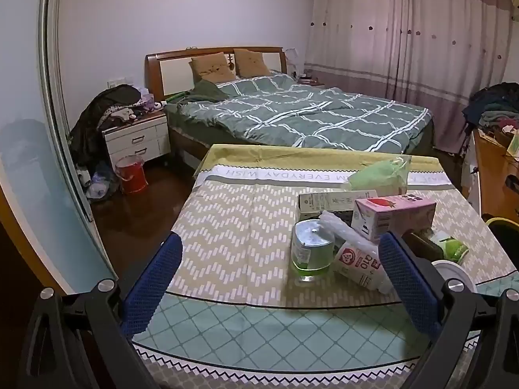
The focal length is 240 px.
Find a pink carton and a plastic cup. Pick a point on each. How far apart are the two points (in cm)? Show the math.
Pink carton: pixel (394, 216), depth ≈ 27.1 cm
Plastic cup: pixel (311, 255), depth ≈ 26.7 cm
Offset across the image ≈ 11.3 cm
Depth offset = 27.1 - 26.7 = 0.4 cm
Distance = √(offset across the image² + depth offset²) = √(11.3² + 0.4²) = 11.3 cm
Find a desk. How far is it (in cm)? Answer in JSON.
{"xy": [217, 224], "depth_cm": 39.0}
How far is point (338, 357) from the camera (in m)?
0.194
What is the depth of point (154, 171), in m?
2.012
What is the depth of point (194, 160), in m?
1.836
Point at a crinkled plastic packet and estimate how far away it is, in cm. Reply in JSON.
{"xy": [346, 229], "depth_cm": 26.6}
